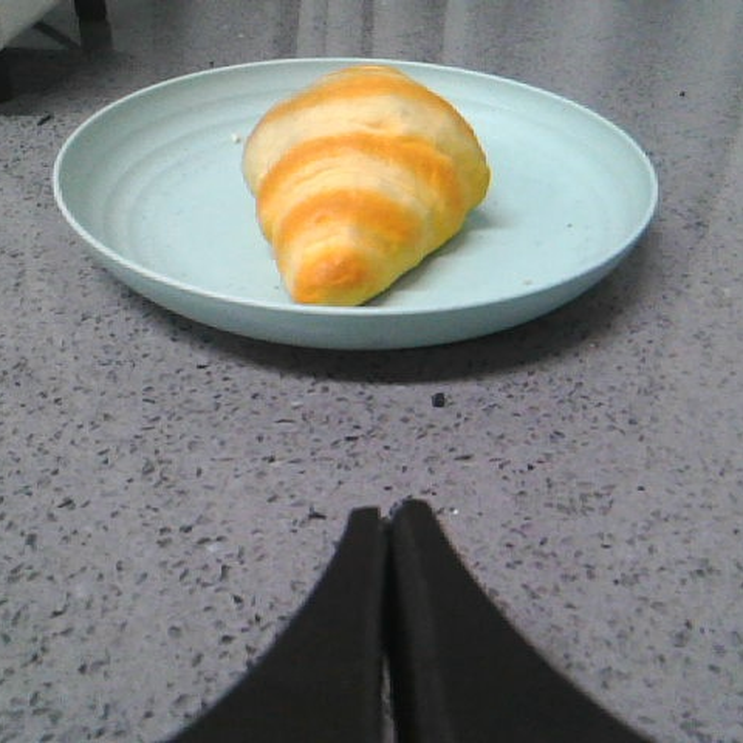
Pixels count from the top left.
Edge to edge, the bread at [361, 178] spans 3 in.
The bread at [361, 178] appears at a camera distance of 9 in.
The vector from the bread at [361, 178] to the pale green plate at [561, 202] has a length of 4 in.
